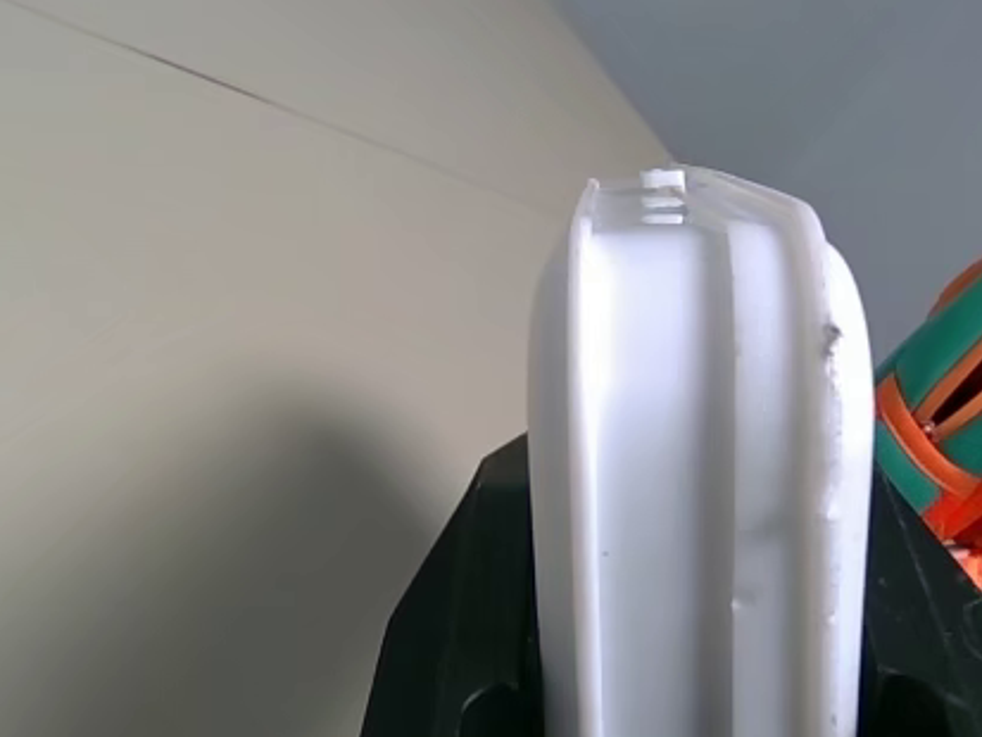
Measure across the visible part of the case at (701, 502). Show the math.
True size ~ 2.8 cm
Endpoints: (531, 502), (866, 502)
Apparent size = 866 - 531 = 335 px
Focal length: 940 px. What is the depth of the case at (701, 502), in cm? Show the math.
Depth = focal length * true size / apparent size = 940 * 2.8 / 335 = 7.9 cm
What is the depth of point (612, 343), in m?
0.078
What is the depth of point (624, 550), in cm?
7.8
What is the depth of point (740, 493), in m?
0.078
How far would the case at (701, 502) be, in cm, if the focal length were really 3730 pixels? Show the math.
Depth = focal length * true size / apparent size = 3730 * 2.8 / 335 = 31.2 cm
